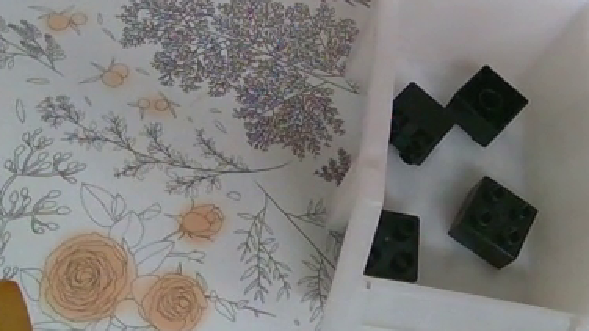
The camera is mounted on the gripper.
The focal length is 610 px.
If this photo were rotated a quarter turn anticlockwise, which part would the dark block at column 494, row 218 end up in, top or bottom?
top
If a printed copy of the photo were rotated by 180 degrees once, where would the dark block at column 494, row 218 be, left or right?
left
